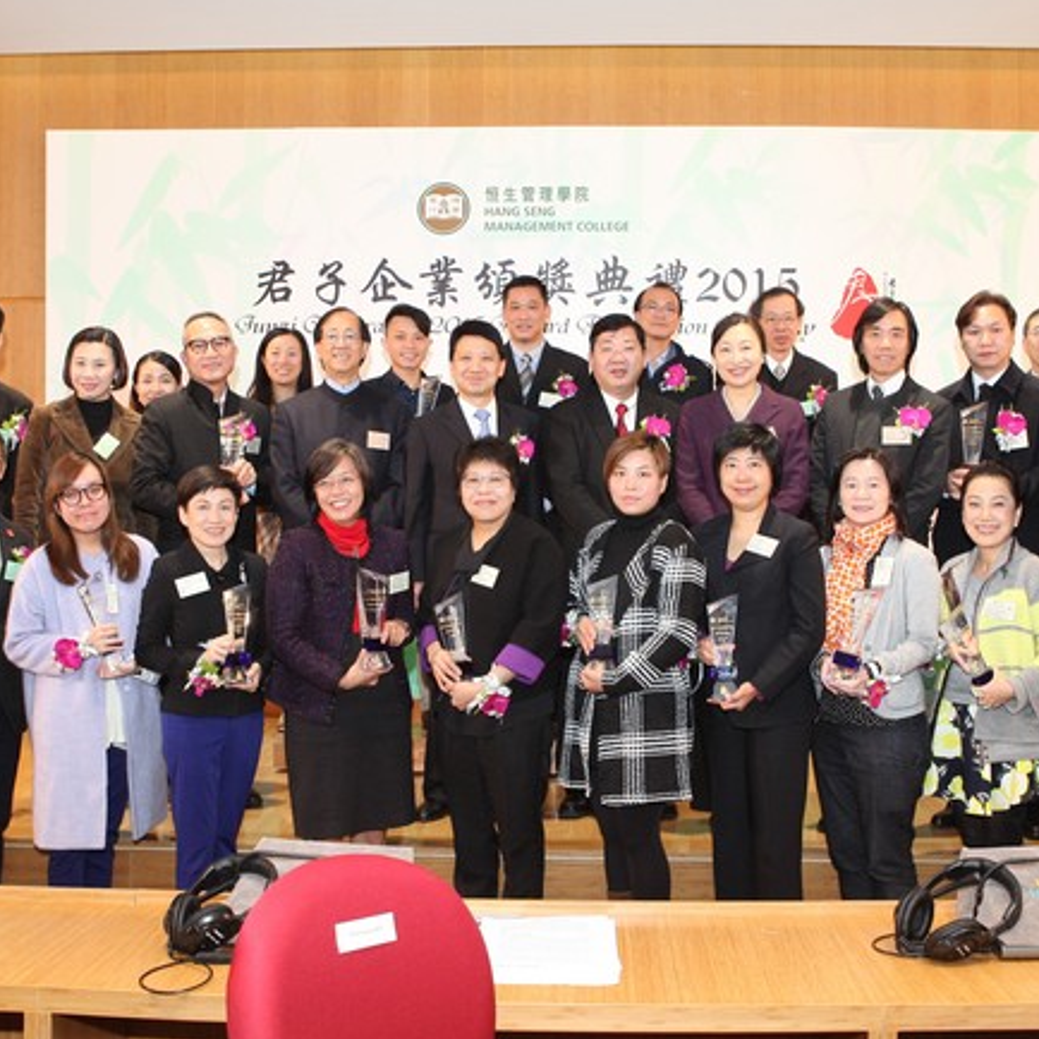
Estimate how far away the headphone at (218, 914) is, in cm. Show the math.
Edge pixels: (247, 853), (183, 960)
Physical size across the line of sight ≈ 19.4 cm
Size in pixels = sqrt((247 - 183)^2 + (960 - 853)^2) = 125 px
Focal length ≈ 1350 px
Depth = focal length * physical size / size in pixels = 1350 * 19.4 / 125 = 209.5 cm
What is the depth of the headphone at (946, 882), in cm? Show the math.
Edge pixels: (895, 909), (1022, 909)
Physical size across the line of sight ≈ 20.4 cm
Size in pixels = 1022 - 895 = 127 px
Depth = focal length * physical size / size in pixels = 1350 * 20.4 / 127 = 216.9 cm
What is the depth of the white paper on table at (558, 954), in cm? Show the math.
Edge pixels: (485, 948), (619, 948)
Physical size across the line of sight ≈ 21.3 cm
Size in pixels = 619 - 485 = 134 px
Depth = focal length * physical size / size in pixels = 1350 * 21.3 / 134 = 214.6 cm
